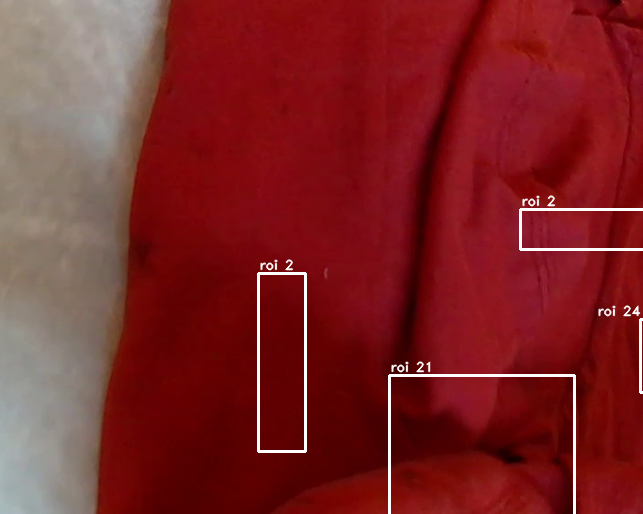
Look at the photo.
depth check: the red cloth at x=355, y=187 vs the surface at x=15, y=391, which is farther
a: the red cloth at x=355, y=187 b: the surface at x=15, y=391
a: the red cloth at x=355, y=187
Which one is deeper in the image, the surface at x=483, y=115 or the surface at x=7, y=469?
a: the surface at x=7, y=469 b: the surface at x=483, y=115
b: the surface at x=483, y=115
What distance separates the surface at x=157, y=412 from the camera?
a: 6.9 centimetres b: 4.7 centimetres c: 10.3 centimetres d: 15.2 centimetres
d: 15.2 centimetres
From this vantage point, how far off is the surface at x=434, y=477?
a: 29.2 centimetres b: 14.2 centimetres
b: 14.2 centimetres
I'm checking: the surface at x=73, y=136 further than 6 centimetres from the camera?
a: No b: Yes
b: Yes
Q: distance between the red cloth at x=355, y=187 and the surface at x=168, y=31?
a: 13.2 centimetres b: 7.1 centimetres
b: 7.1 centimetres
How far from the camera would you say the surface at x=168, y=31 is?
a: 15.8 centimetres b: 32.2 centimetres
a: 15.8 centimetres
